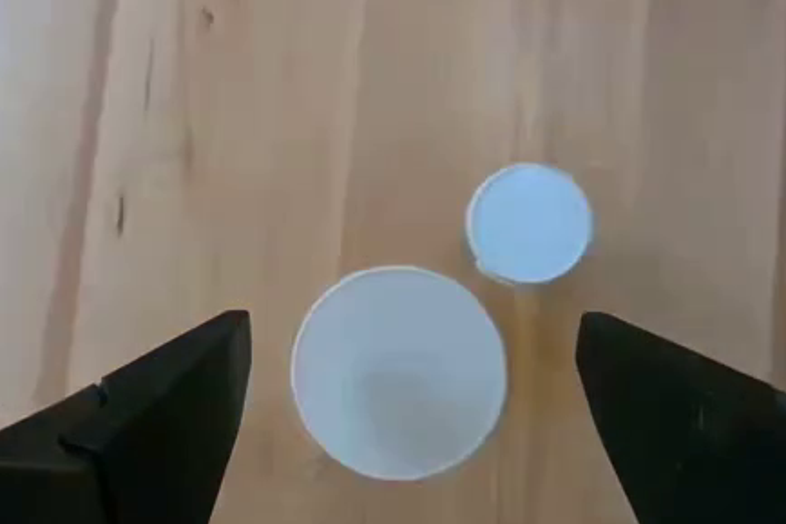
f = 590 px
Query: Planning a pinch grasp: is the smaller neighbour narrower than the 60 millimetres finger gap? Return a boolean.
Result: True
